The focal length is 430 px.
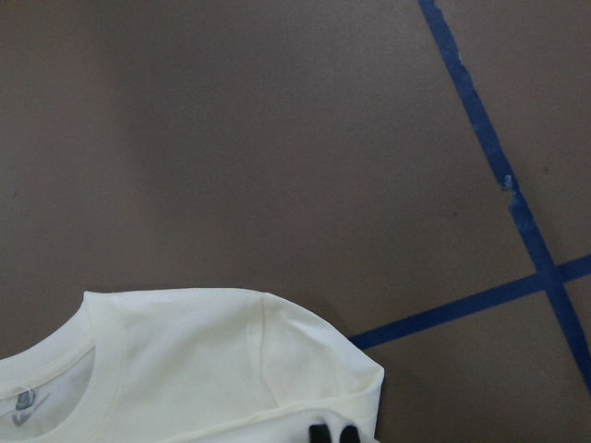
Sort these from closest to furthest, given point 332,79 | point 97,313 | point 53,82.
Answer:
point 332,79
point 97,313
point 53,82

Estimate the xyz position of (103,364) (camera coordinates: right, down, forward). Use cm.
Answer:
(-13.5, 10.1, 29.9)

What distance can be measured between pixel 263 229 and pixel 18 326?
0.208 meters

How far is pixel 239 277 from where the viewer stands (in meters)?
0.285

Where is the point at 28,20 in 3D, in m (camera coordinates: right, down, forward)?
(-0.210, -0.156, 0.332)

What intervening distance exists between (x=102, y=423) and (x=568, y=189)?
0.335 m

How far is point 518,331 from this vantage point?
0.799 feet

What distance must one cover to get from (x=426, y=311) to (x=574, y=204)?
10.2 centimetres

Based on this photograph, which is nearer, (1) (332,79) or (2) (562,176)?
(2) (562,176)

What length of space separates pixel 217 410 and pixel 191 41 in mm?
251

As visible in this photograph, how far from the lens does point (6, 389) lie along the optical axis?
1.052ft

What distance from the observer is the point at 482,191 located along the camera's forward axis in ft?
0.821

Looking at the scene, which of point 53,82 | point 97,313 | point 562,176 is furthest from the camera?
point 53,82

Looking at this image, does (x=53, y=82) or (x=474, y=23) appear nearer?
(x=474, y=23)

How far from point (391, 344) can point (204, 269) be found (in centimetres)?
13.1

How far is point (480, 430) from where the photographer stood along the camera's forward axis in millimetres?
247

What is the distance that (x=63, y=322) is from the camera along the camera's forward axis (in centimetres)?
31.5

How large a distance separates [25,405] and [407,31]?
375 millimetres

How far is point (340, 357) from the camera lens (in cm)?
25.8

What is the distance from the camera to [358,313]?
0.870ft

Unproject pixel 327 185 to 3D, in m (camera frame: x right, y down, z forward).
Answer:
(0.020, -0.022, 0.272)

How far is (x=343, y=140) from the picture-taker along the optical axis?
270 millimetres
